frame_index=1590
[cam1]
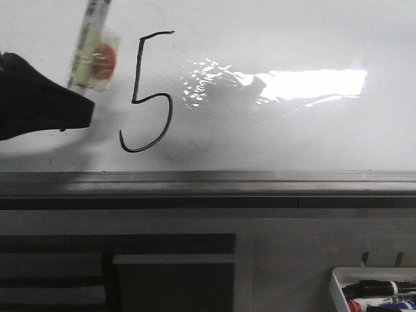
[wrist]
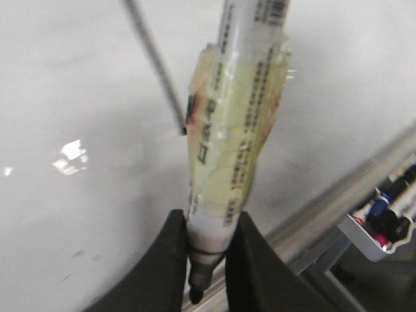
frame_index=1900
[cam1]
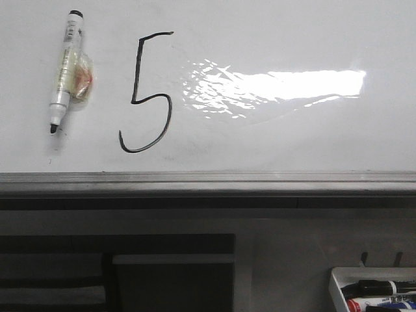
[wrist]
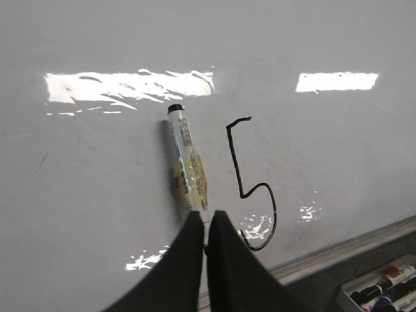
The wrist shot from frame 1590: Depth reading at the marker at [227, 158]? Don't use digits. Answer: Nine centimetres.
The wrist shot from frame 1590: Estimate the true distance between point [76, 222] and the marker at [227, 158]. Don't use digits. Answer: Seven centimetres.
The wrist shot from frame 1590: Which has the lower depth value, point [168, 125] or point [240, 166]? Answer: Point [240, 166].
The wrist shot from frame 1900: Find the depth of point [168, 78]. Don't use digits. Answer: Thirty centimetres.
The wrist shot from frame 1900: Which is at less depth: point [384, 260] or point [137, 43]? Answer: Point [137, 43].
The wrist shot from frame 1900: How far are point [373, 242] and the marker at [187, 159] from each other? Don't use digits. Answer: Twenty-five centimetres.
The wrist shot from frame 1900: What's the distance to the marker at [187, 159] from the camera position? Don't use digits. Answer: Twenty-six centimetres.
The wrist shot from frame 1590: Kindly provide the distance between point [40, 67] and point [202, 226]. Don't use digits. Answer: Eight centimetres.
